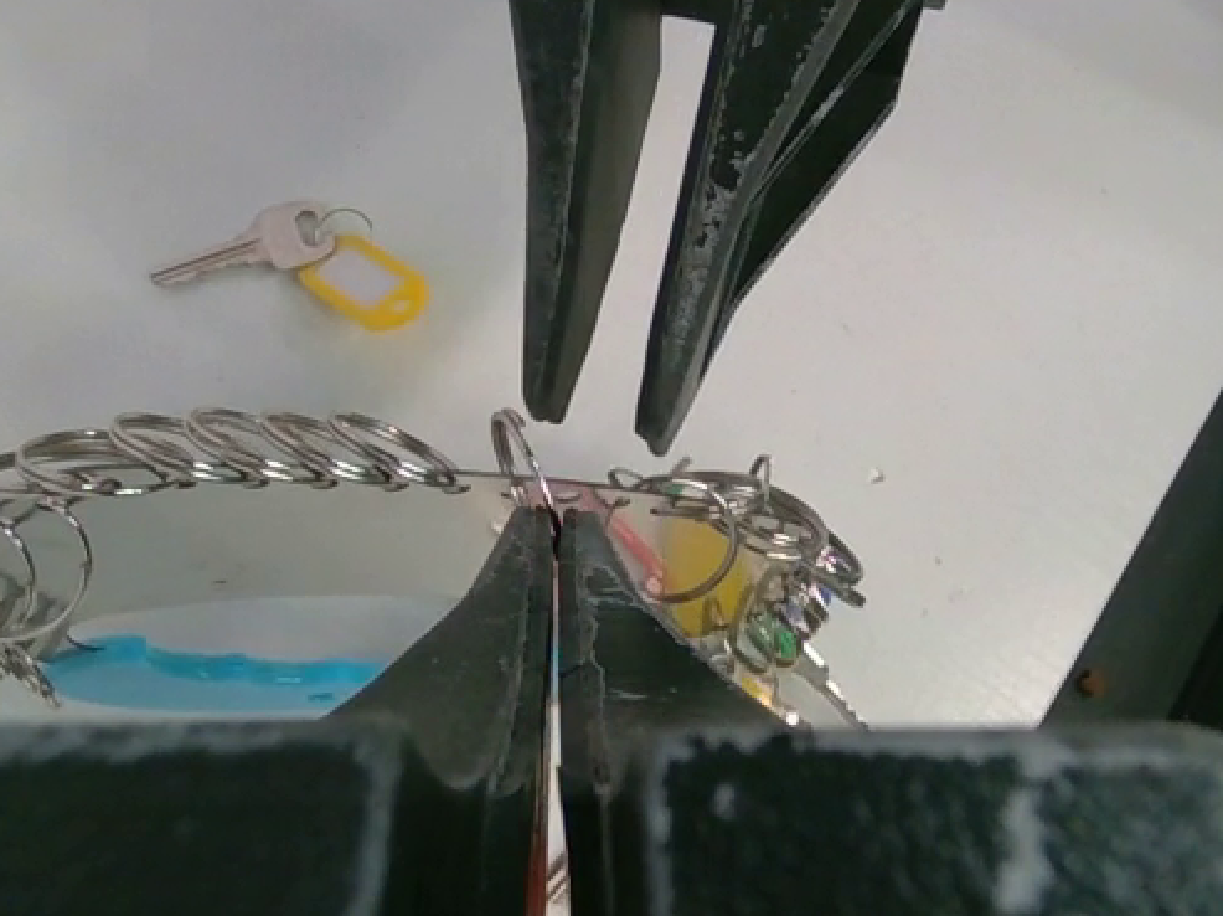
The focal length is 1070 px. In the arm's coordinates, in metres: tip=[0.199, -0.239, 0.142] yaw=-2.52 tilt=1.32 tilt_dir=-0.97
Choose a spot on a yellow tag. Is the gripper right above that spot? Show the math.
Yellow tag: at (368, 286)
Going straight down, the gripper lands at: (527, 700)
Error right in the picture: about -0.047 m
Error up in the picture: about 0.118 m
Picture right, in the arm's axes = (cos(yaw), sin(yaw)) = (cos(-2.52), sin(-2.52)) = (-0.813, -0.582)
Picture up, in the arm's axes = (-sin(yaw), cos(yaw)) = (0.582, -0.813)
Move = error right * picture right + error up * picture up = -0.047 * (-0.813, -0.582) + 0.118 * (0.582, -0.813) = (0.107, -0.069) m
Goal = tip + move = (0.199, -0.239) + (0.107, -0.069) = (0.306, -0.308) m
Length of the move = sqrt(0.107^2 + (-0.069)^2) = 0.127 m
Lined up (within 0.02 m)? 0.127 >= 0.02, so no
